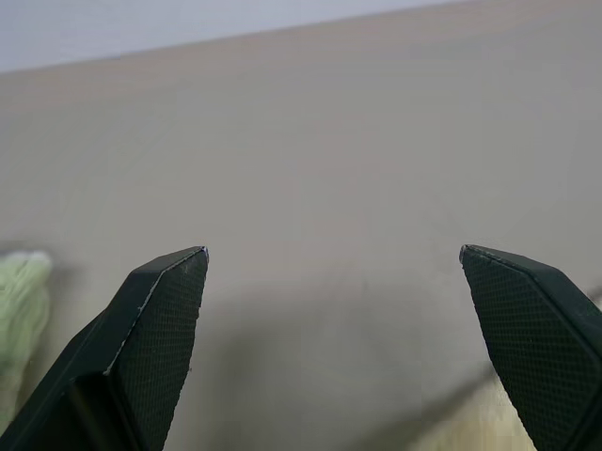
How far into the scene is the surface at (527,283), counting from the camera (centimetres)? 7.4 centimetres, roughly.
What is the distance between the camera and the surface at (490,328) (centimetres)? It's 8.9 centimetres away.
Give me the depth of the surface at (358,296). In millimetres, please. Depth: 147 millimetres.
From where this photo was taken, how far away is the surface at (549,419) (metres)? 0.067 metres.
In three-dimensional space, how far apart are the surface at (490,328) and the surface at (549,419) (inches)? Estimated: 1.0 inches.
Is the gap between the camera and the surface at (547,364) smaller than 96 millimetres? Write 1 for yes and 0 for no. 1
